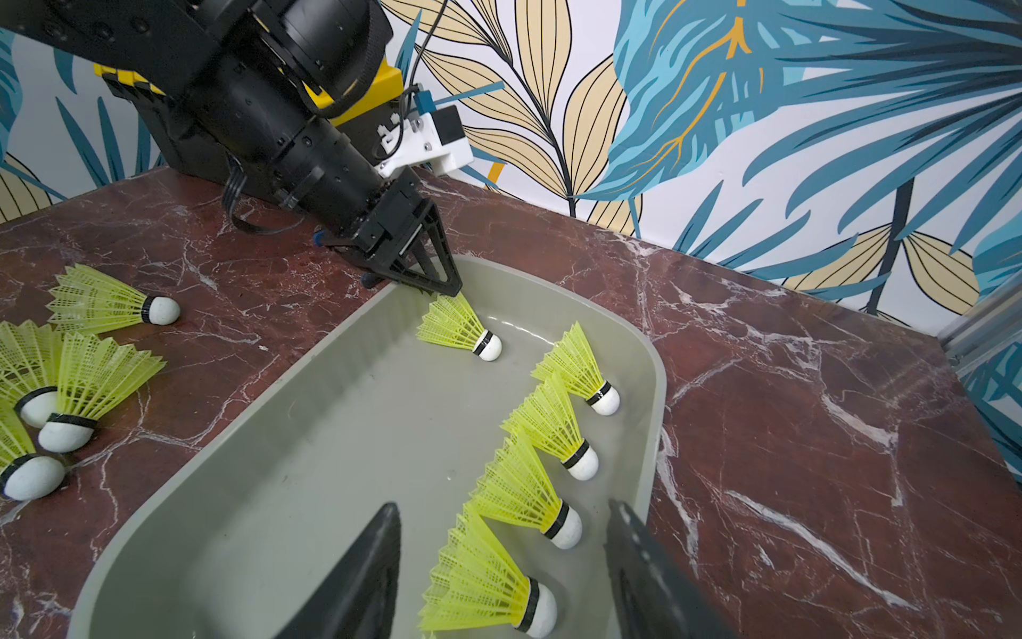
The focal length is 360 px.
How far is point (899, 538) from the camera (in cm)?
28.7
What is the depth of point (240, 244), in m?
0.459
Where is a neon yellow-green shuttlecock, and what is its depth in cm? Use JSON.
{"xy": [573, 360], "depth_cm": 31.6}
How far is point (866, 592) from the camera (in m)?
0.259
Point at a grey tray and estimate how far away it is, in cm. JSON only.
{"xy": [374, 424], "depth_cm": 30.8}
